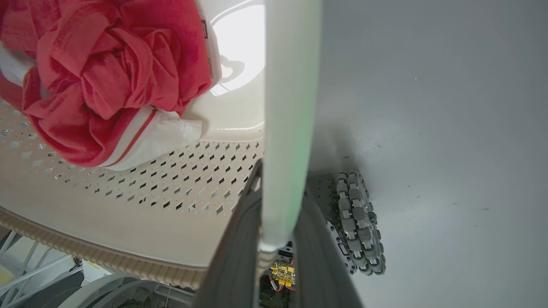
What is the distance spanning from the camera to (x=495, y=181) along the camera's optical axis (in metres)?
0.395

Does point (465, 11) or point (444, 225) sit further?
point (444, 225)

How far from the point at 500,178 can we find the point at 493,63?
8.77 inches

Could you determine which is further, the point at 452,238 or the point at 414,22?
the point at 452,238

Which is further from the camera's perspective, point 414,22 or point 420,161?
point 420,161

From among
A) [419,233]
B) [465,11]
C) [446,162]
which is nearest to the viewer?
[465,11]

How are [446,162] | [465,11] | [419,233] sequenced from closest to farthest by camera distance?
[465,11] < [446,162] < [419,233]

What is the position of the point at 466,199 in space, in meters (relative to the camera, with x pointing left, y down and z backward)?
(-0.404, 0.102, -0.427)

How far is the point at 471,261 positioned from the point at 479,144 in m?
0.335

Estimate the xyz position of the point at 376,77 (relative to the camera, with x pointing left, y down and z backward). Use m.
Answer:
(-0.187, -0.131, -0.377)

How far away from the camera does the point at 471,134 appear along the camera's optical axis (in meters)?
0.374

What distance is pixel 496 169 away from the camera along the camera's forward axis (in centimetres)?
38.6

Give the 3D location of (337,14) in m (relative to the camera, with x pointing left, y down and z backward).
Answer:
(-0.109, -0.226, -0.348)

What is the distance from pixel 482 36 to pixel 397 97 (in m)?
0.145

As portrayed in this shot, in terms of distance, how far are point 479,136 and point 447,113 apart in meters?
0.076

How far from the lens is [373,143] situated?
43.4cm

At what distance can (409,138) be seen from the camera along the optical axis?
40.8cm

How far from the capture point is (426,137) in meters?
0.397

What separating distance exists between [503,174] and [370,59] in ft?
1.124

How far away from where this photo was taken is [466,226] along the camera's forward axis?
45.6 cm

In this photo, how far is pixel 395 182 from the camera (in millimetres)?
455

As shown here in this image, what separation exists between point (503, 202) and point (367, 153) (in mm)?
292

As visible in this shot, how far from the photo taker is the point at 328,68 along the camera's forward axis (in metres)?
0.389
